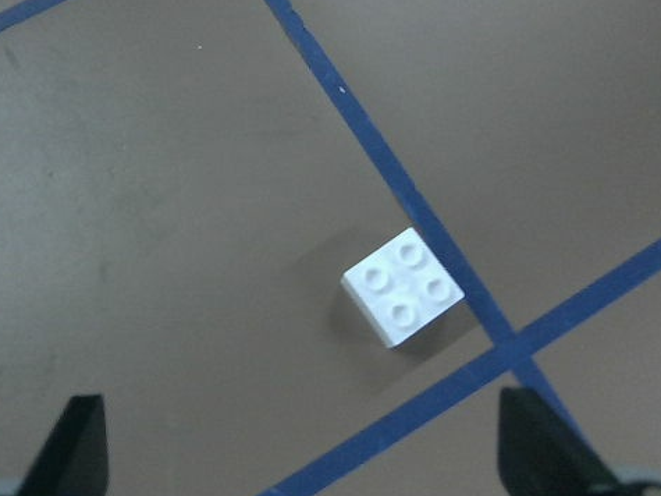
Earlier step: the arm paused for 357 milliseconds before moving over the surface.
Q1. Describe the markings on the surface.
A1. Straight blue lines run across it, and two of them cross.

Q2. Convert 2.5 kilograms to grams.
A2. 2500 grams

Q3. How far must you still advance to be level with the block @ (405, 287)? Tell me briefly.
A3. Approx. 79 millimeters.

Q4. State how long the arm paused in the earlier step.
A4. 357 milliseconds

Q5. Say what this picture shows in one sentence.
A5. A white toy brick with four round studs sits on a grey-brown surface marked with blue lines, with dark gripper fingers at the bottom edge.

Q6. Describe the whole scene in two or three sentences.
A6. The camera looks down at a plain grey-brown surface with blue lines on it. A single small white studded brick lies beside one of the lines, near where two lines cross. Two dark, blurry gripper fingers show at the bottom corners of the view.

